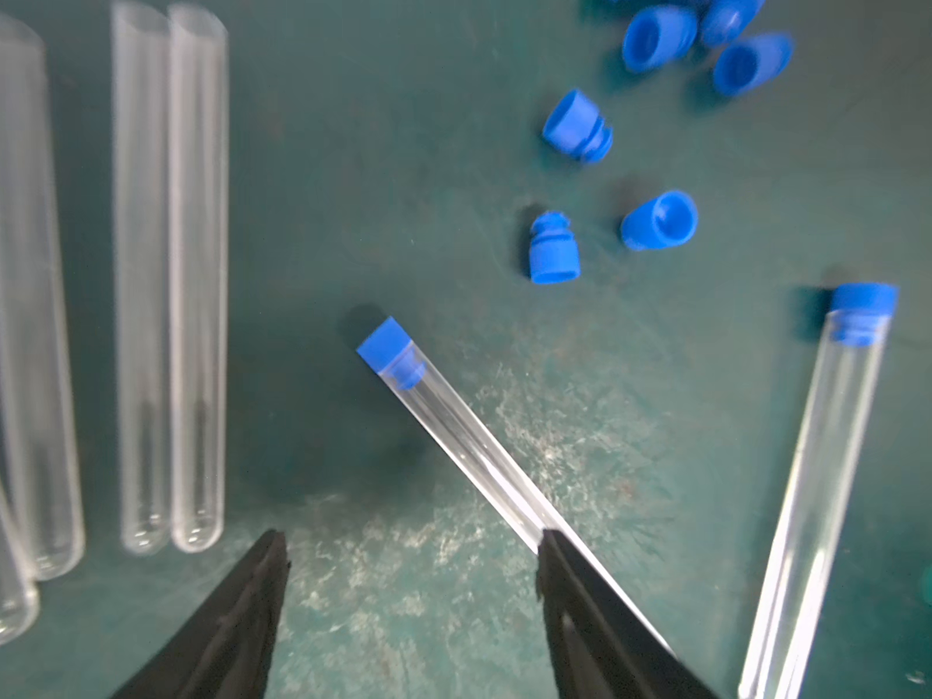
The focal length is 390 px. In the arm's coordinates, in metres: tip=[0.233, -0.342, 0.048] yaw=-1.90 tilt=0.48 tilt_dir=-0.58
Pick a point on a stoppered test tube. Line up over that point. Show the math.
Stoppered test tube: pixel (462, 440)
Where the gripper would land: (398, 500)
Error right in the image ≈ 0.022 m
Error up in the image ≈ 0.019 m
Image right, in the arm's axes = (cos(yaw), sin(yaw)) = (cos(-1.90), sin(-1.90)) = (-0.323, -0.946)
Image up, in the arm's axes = (-sin(yaw), cos(yaw)) = (0.946, -0.323)
Move = error right × image right + error up × image up = 0.022 × (-0.323, -0.946) + 0.019 × (0.946, -0.323) = (0.011, -0.027) m
New position = tip + move = (0.233, -0.342) + (0.011, -0.027) = (0.244, -0.369) m
Distance to move = √(0.011² + (-0.027)²) = 0.029 m
Already lined up (within 0.02 m)? 0.029 ≥ 0.02, so no
